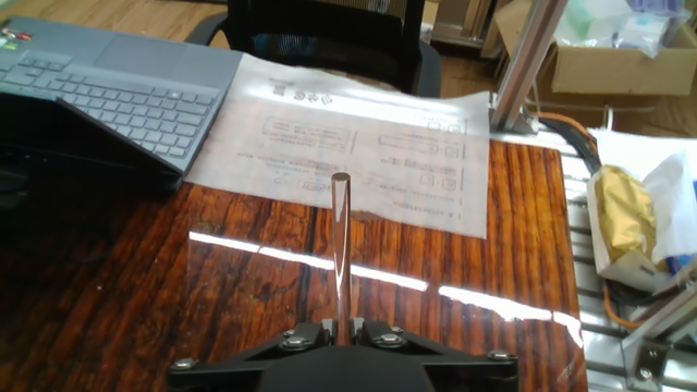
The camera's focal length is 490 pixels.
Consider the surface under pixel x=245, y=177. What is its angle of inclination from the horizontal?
0°
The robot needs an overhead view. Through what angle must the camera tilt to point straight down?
38°
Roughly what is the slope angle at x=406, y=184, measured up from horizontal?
1°
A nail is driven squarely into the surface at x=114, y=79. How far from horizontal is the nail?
89°
